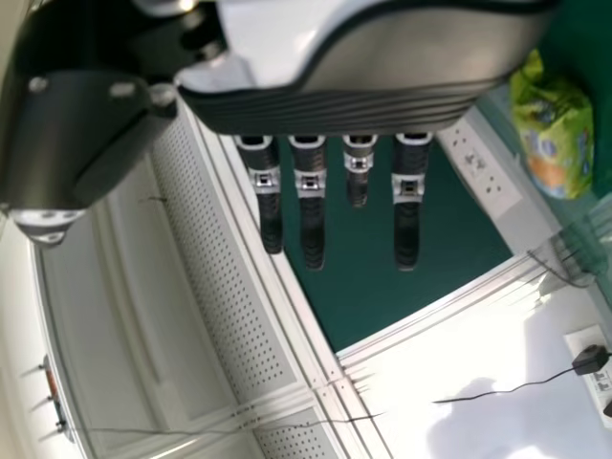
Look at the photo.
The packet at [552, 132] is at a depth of 7.7 inches.
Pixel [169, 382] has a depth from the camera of 33.5 inches.
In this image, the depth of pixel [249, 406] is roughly 37.7 inches.
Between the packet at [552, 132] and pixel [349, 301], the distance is 27.3 inches.
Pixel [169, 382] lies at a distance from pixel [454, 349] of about 28.1 inches.
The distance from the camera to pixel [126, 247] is 38.5 inches.
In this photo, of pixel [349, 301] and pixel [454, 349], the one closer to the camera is pixel [454, 349].
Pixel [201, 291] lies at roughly 42.1 inches from the camera.
